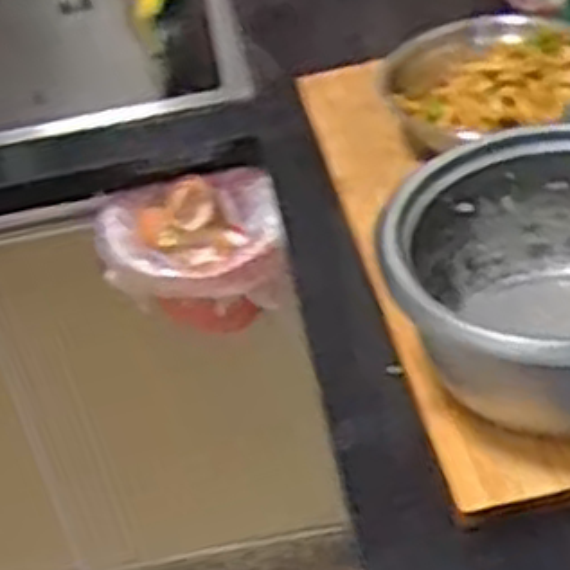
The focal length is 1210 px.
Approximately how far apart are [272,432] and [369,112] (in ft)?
1.832

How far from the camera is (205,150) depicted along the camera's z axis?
111.8cm

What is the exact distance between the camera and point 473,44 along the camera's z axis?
3.367 feet

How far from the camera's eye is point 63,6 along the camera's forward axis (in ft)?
4.637

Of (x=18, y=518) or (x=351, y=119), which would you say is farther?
(x=18, y=518)

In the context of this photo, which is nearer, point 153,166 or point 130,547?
point 153,166

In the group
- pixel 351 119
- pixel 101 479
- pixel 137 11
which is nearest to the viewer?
pixel 351 119

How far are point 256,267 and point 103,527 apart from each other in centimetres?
60.1

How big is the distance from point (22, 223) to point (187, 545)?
0.541m

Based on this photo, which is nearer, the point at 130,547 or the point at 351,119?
the point at 351,119

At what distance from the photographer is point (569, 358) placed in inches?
27.61

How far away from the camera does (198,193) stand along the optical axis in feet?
3.671

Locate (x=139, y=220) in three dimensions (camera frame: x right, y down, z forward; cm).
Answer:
(-13.7, -6.1, 113.1)

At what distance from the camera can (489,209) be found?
852mm

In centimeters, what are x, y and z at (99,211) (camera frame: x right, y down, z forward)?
(-17.7, -7.1, 115.2)

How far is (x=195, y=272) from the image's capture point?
1082 mm

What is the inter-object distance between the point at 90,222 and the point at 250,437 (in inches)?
18.09

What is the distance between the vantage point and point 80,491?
1534 mm

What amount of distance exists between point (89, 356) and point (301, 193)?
0.499m

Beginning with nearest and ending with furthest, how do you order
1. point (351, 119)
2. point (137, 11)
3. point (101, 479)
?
point (351, 119)
point (137, 11)
point (101, 479)

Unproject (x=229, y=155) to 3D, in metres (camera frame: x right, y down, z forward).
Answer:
(-0.052, -0.120, 1.116)

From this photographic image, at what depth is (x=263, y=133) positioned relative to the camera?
1094 mm

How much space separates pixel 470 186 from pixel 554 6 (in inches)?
13.71
